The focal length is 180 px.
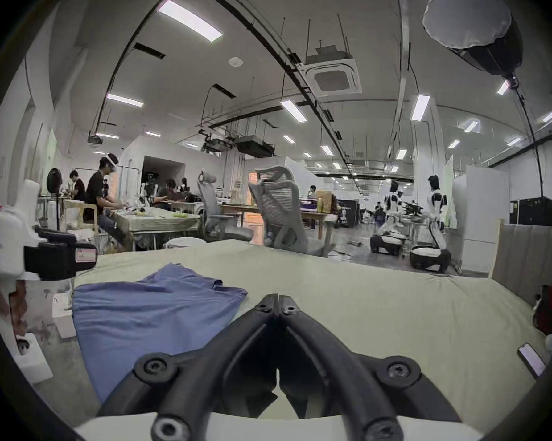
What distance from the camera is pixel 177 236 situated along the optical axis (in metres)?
1.77

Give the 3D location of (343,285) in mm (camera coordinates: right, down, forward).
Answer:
(271, 266, 645)

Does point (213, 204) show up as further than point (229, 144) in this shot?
No

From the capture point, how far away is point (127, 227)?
127.1cm

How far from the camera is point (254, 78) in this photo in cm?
413.8

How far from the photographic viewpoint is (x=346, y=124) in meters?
6.10

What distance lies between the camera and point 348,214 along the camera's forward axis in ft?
23.24

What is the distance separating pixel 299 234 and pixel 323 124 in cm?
503.9

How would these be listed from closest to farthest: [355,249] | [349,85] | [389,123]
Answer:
[349,85]
[355,249]
[389,123]

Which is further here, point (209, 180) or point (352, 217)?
point (352, 217)

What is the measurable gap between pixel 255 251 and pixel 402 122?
6.86 metres

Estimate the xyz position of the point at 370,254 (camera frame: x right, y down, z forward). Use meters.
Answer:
(1.831, 0.671, 3.038)

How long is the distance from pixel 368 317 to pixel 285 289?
11.75 inches

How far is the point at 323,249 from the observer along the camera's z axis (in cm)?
129.7

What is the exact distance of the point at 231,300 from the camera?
474 millimetres

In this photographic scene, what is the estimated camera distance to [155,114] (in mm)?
5472

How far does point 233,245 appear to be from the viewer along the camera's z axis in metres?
1.21

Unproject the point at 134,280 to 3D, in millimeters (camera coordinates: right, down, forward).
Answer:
(-510, 214, 474)

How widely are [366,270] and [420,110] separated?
4301mm

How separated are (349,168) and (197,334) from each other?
825.8 centimetres

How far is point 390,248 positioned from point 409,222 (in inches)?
27.09

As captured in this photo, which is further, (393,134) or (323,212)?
(393,134)

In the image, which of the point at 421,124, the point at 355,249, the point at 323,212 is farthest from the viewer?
the point at 421,124
